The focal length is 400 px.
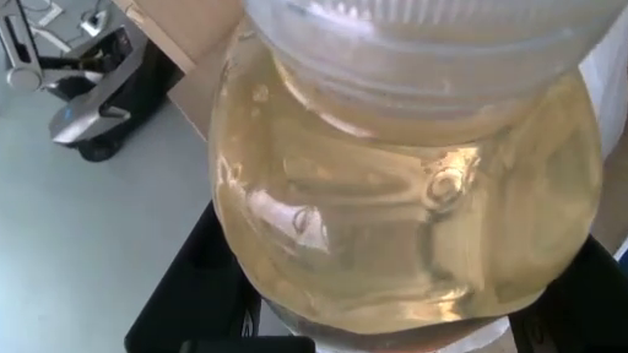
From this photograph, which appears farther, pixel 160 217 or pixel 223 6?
pixel 160 217

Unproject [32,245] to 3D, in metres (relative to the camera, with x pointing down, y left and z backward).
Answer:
(0.273, 1.109, -1.646)

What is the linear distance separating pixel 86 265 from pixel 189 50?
3.849 feet

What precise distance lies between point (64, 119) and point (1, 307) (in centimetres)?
72.9

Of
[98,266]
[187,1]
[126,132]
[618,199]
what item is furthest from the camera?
[126,132]

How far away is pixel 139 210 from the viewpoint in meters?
1.524

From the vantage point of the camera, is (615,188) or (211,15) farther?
(211,15)

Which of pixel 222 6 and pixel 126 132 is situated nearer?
pixel 222 6

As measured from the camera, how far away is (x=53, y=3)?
242.5 centimetres

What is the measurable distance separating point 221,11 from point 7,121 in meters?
2.193

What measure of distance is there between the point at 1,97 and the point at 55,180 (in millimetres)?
1028

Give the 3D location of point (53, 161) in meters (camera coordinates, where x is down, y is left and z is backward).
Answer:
(-0.071, 1.177, -1.873)

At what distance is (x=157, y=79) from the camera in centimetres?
167.3

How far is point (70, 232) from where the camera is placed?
1.602 meters

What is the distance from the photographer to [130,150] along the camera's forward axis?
1.705 m

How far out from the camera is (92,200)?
5.392 feet

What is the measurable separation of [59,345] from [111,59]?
1.076m

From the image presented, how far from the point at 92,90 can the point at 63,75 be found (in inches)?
4.48

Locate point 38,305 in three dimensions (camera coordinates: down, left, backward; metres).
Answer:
(0.458, 0.973, -1.481)

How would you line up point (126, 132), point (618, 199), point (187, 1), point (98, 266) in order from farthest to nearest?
1. point (126, 132)
2. point (98, 266)
3. point (187, 1)
4. point (618, 199)

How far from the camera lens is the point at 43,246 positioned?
5.305 ft

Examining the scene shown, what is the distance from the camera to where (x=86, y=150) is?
5.531ft

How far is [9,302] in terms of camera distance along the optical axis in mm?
1547
